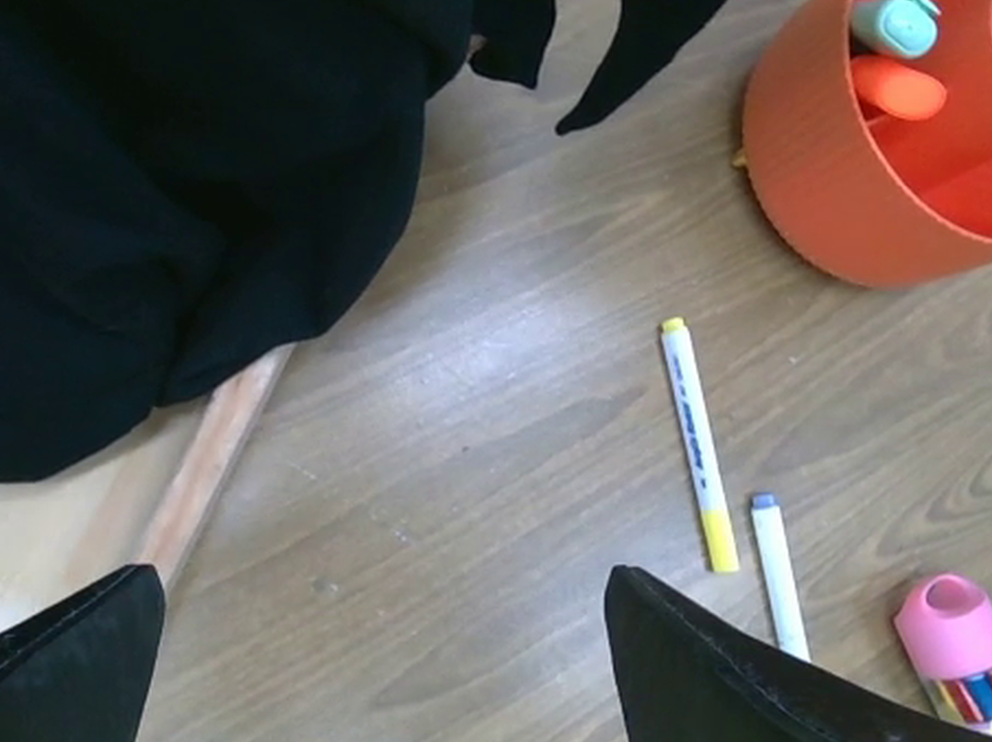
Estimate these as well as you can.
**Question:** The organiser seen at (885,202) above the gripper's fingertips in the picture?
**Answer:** Yes.

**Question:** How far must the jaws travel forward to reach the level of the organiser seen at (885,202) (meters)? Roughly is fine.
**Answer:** Close to 0.22 m.

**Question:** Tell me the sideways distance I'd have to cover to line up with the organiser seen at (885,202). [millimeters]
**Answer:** My estimate is 196 mm right.

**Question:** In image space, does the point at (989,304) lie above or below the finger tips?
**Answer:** In the image, the point at (989,304) is above the finger tips.

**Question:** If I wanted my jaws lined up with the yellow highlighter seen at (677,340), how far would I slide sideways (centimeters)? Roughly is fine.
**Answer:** For the yellow highlighter seen at (677,340): 13 cm right.

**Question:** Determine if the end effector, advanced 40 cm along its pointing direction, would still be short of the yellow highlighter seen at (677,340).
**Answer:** no

